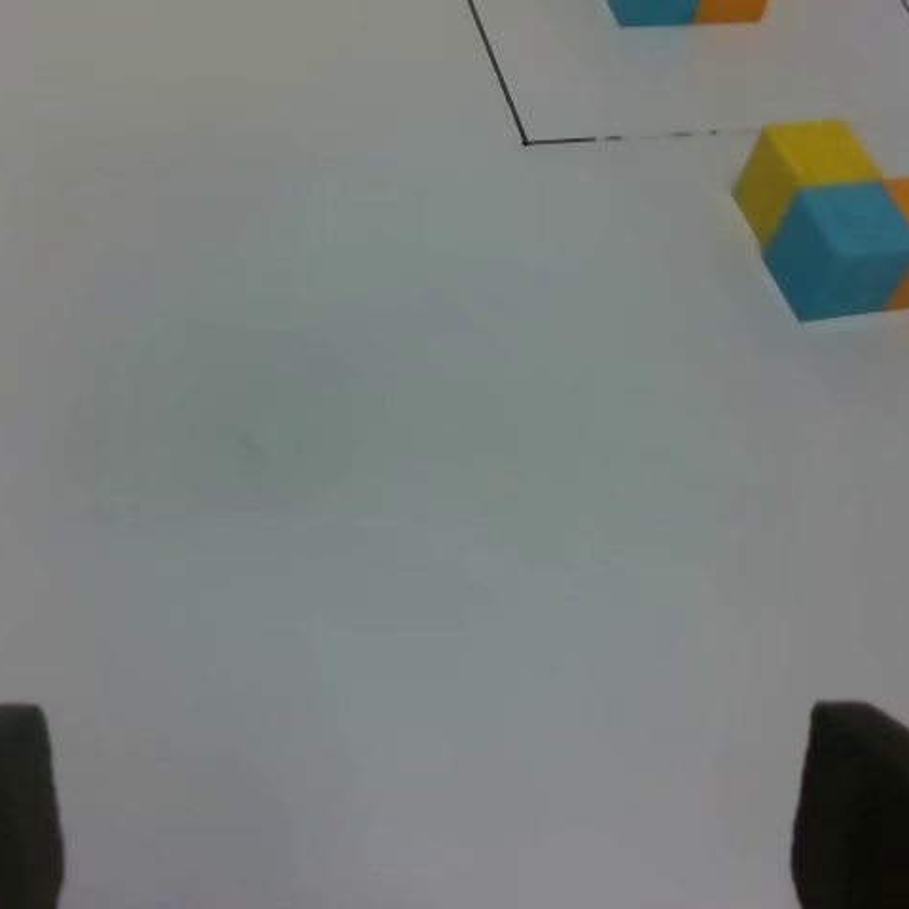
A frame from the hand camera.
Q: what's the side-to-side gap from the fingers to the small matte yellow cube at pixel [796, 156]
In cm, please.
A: right: 16.1 centimetres
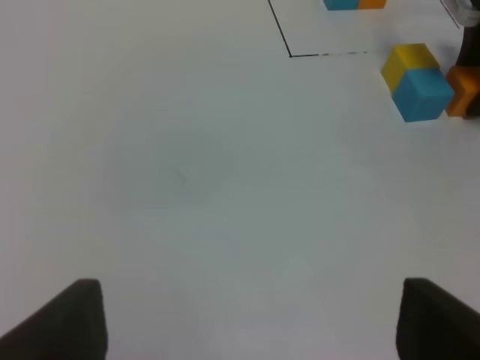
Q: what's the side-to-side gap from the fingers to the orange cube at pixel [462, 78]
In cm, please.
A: right: 22.4 centimetres
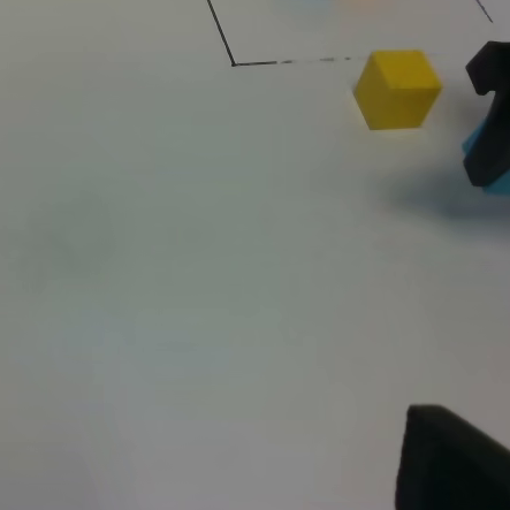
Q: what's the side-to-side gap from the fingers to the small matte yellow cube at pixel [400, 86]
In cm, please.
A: right: 16.0 centimetres
